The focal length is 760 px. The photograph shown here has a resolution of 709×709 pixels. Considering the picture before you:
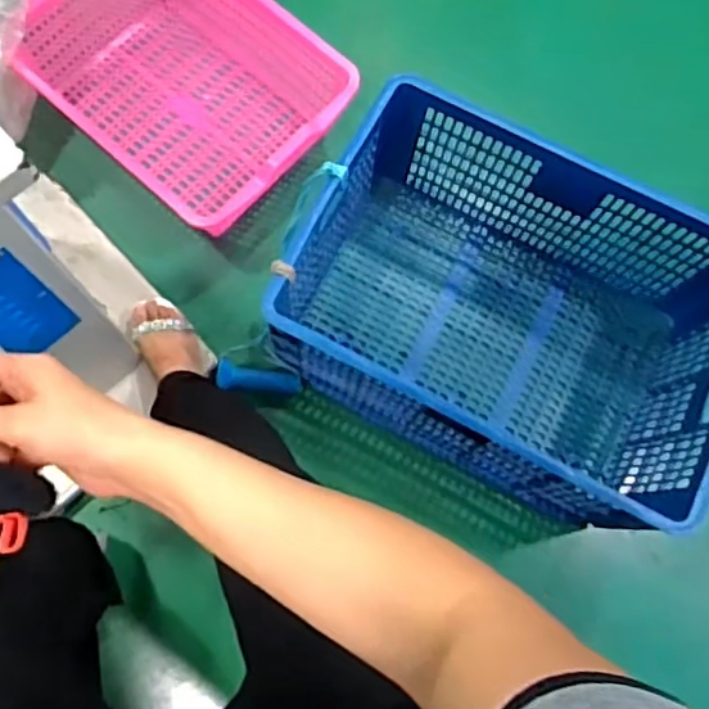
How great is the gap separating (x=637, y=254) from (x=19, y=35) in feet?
3.236

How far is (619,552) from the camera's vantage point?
1.264m

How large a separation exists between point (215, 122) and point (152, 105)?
0.387 ft

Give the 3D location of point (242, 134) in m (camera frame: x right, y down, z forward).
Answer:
(-0.189, -0.372, 1.251)

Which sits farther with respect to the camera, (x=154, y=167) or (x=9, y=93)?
(x=154, y=167)

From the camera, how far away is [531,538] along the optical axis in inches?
46.32

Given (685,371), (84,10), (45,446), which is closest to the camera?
(45,446)

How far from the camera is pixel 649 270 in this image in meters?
1.145

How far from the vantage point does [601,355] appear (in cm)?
120.0

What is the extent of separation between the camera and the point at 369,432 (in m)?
1.198

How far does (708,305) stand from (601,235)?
191 millimetres

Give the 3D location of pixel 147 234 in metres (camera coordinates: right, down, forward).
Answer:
(-0.341, -0.198, 1.227)

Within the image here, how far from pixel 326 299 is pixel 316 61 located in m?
0.391

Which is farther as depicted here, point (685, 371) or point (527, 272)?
point (527, 272)

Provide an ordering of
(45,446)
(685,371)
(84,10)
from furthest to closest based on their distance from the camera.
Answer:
(84,10)
(685,371)
(45,446)

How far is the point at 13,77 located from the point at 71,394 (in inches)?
35.24

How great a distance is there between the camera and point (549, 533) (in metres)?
1.184

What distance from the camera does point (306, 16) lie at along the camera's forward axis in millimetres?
1418

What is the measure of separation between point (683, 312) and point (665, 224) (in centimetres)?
13.3

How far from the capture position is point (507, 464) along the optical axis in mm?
1084

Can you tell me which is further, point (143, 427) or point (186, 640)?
point (186, 640)

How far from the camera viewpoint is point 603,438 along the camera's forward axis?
1188 millimetres

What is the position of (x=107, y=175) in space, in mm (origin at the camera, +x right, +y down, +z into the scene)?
(-408, -296, 1223)
